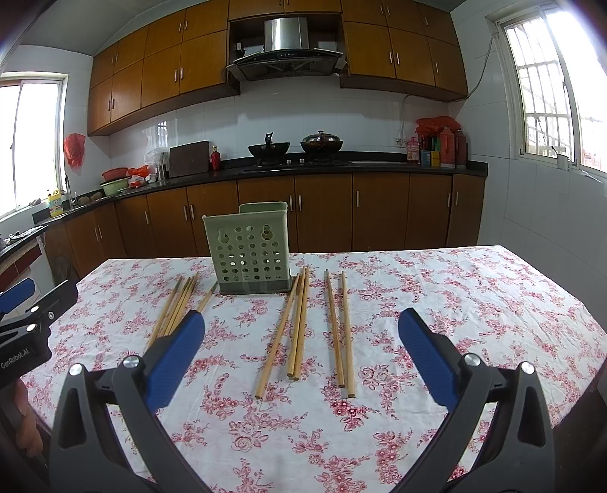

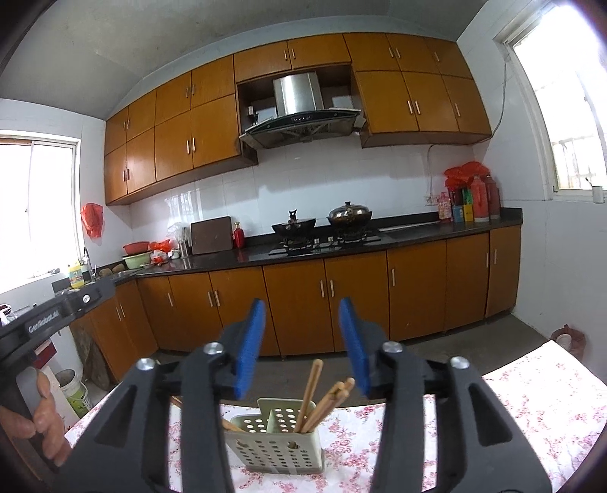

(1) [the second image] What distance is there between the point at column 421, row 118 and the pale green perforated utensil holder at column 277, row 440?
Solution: About 1771 millimeters
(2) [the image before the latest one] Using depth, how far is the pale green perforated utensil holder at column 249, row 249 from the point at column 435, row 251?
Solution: About 433 millimeters
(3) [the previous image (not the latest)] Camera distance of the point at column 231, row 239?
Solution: About 336 millimeters
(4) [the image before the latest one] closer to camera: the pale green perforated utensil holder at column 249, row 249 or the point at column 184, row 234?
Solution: The pale green perforated utensil holder at column 249, row 249
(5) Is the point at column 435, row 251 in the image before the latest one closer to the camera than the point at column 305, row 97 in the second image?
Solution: Yes
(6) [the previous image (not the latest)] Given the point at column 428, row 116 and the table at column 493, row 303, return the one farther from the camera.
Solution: The point at column 428, row 116
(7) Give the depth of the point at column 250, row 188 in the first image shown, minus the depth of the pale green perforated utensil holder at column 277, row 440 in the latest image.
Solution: 1202 millimeters
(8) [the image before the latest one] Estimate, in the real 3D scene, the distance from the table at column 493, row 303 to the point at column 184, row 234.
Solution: About 1692 millimeters
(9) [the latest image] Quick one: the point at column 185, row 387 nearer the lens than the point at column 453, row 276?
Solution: Yes
